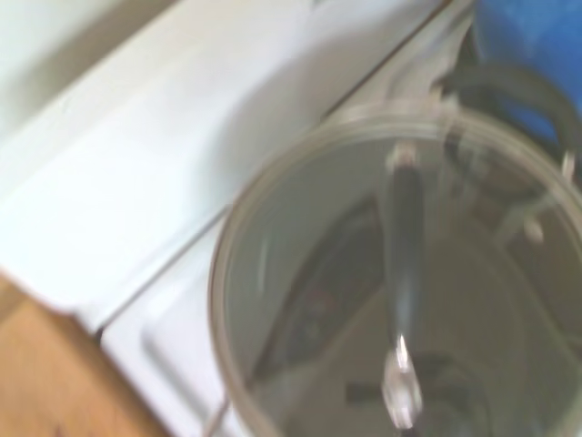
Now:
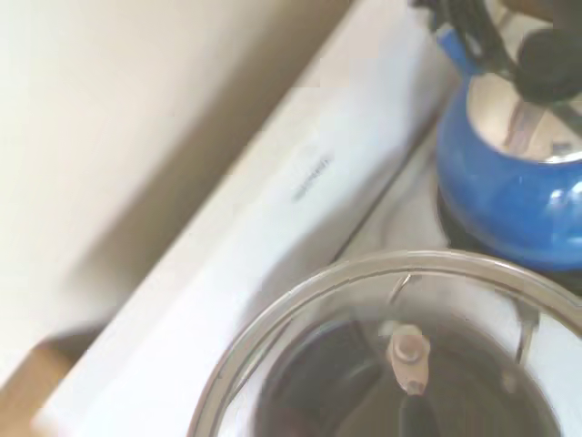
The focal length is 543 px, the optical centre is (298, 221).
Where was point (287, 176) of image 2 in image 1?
out of view
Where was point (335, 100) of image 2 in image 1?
out of view
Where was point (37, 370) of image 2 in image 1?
out of view
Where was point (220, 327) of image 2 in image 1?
[199, 140]
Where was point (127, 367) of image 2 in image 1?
[80, 151]
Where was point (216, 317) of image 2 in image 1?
[198, 123]
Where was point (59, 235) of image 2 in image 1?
[7, 30]
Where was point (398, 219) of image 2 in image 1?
[412, 80]
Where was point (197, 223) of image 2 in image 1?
[193, 0]
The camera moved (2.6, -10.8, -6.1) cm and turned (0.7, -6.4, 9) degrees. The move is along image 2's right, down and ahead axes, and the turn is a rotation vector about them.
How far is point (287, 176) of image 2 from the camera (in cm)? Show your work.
Same point in image 1: out of view, so can't triangulate
Estimated depth ≈ 36.3 cm
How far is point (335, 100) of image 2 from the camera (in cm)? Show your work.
Same point in image 1: out of view, so can't triangulate
Estimated depth ≈ 36.6 cm
